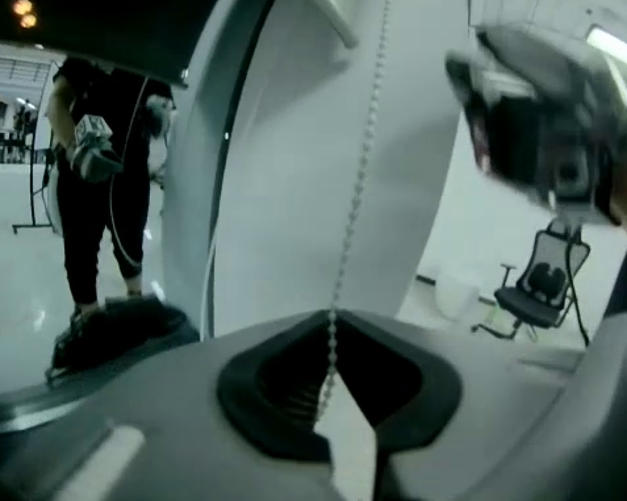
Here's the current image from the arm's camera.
From where the picture was taken, the spot at (310, 213) is about 10 inches away.
As far as I can tell, the spot at (279, 307) is 12 inches from the camera.
The distance from the camera to the spot at (201, 186) is 15 inches.
